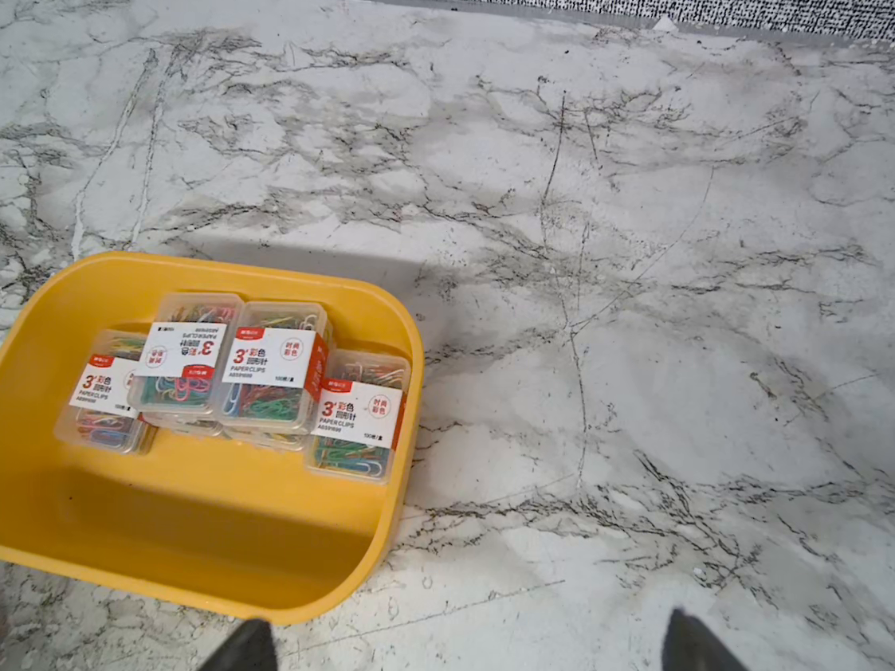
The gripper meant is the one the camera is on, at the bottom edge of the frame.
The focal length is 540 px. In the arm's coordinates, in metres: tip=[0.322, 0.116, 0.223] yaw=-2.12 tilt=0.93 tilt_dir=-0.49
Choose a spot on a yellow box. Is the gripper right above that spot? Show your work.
Yellow box: pixel (138, 547)
Going straight down, the gripper lands at: (504, 644)
Error right in the image: about -0.214 m
Error up in the image: about 0.045 m
Image right, in the arm's axes = (cos(yaw), sin(yaw)) = (cos(-2.12), sin(-2.12)) = (-0.522, -0.853)
Image up, in the arm's axes = (-sin(yaw), cos(yaw)) = (0.853, -0.522)
Move = error right * image right + error up * image up = -0.214 * (-0.522, -0.853) + 0.045 * (0.853, -0.522) = (0.150, 0.159) m
New position = tip + move = (0.322, 0.116) + (0.150, 0.159) = (0.472, 0.275) m
Length of the move = sqrt(0.150^2 + 0.159^2) = 0.219 m
Lined up (within 0.02 m)? 0.219 >= 0.02, so no
